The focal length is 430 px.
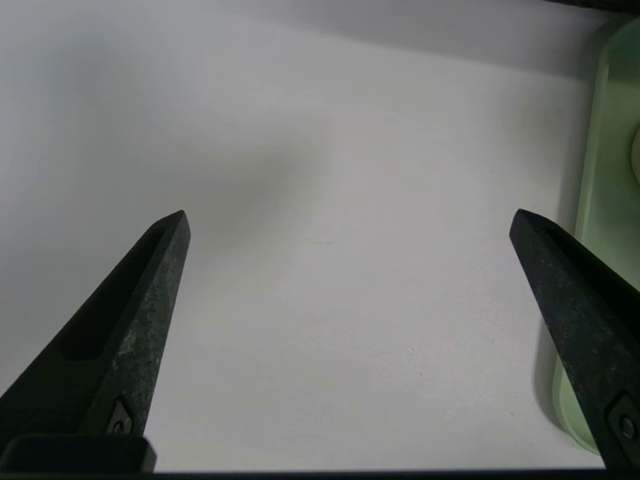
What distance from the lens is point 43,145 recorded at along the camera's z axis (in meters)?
0.259

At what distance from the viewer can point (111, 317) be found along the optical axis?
0.083m

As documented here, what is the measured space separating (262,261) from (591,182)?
0.210 meters

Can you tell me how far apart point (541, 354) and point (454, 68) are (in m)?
0.185

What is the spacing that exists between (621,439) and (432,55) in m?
0.248

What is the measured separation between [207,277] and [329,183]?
9.3 centimetres

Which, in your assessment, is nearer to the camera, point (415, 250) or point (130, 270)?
point (130, 270)

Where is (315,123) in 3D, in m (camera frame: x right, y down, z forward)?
(-0.003, -0.072, 0.267)

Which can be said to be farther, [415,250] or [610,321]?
[415,250]

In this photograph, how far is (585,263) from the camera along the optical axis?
0.319ft

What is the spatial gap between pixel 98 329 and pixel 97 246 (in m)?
0.200

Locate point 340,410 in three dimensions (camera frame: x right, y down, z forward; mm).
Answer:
(12, 101, 256)

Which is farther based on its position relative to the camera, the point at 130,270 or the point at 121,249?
the point at 121,249

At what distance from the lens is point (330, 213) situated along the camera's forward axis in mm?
263

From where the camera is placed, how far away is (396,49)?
272 mm

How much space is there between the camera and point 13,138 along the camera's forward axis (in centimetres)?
25.9

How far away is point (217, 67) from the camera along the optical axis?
0.267 meters

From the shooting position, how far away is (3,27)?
26.4 centimetres

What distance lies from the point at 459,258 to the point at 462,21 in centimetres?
15.2

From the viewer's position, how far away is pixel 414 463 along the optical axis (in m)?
0.256

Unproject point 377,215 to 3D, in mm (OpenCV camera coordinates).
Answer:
(35, -15, 264)
